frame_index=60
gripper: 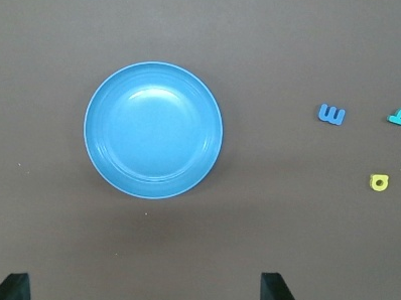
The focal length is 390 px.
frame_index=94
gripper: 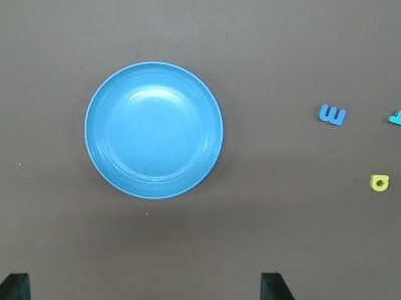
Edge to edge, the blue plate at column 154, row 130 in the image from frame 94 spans 19.7cm.
